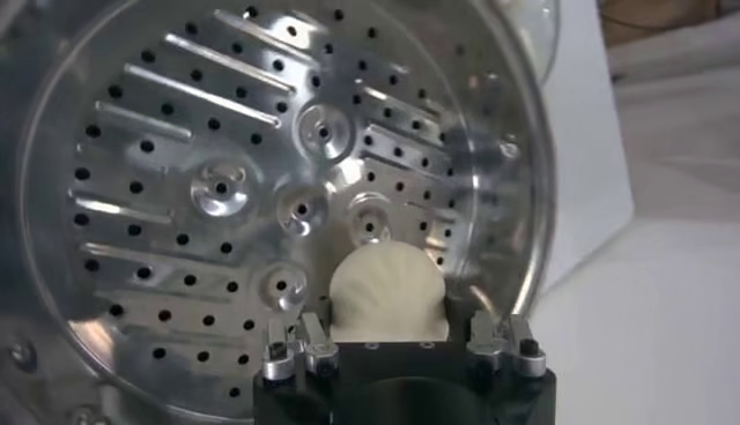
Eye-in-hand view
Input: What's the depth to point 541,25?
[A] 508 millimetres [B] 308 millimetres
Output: [A]
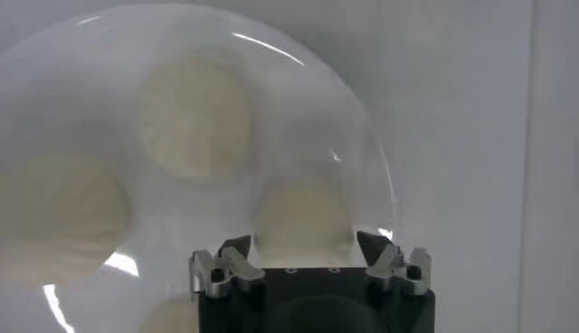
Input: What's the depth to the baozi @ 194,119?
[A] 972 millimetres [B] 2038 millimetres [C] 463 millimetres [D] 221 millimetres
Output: [D]
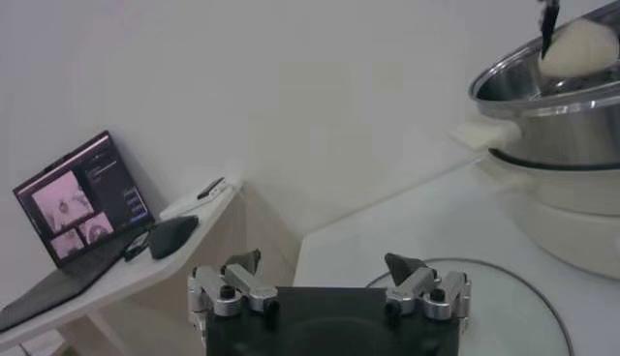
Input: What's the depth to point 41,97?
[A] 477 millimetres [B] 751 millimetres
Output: [B]
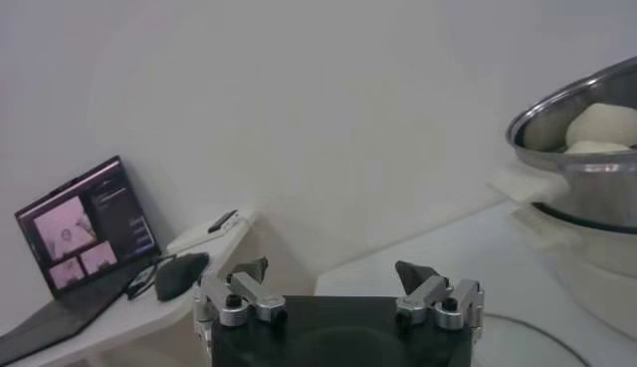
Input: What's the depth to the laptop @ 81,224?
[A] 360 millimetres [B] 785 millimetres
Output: [B]
